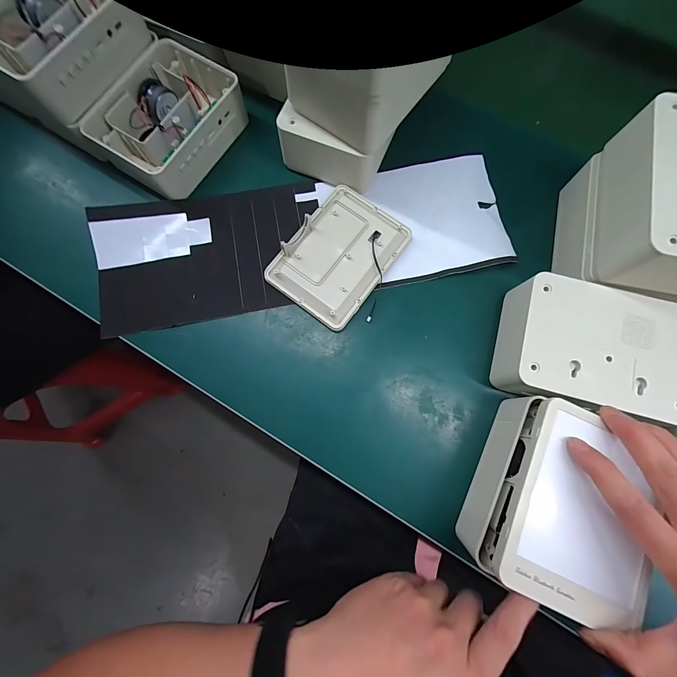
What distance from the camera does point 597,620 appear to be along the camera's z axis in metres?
0.210

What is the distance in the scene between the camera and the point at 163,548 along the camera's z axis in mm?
1087

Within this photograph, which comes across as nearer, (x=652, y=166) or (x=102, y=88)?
(x=652, y=166)

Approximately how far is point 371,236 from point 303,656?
0.328 meters

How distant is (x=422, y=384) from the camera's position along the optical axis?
314 millimetres

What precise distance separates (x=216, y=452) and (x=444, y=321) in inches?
45.23

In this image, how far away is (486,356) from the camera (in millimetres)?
314

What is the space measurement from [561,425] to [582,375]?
45mm

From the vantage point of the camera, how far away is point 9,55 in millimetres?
298

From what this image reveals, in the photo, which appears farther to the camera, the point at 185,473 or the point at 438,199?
the point at 185,473

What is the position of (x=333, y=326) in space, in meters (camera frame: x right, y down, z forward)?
(-0.006, -0.012, 0.317)

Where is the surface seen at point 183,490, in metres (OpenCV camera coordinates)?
(-0.566, 0.555, 1.154)

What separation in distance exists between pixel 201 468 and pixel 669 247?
134.7 cm

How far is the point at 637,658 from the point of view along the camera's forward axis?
188 mm

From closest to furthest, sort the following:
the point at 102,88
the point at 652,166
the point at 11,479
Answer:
the point at 652,166 < the point at 102,88 < the point at 11,479

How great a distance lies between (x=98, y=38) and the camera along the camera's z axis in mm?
297

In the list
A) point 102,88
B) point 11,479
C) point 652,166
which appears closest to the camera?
point 652,166

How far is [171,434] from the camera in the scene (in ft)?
3.669

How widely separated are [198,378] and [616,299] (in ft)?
1.265

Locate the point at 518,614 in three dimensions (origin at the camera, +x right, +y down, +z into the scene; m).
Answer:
(0.121, 0.185, 0.212)

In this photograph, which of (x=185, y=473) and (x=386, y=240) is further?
(x=185, y=473)

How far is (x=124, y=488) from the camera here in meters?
1.034

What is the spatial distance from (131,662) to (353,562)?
218 mm
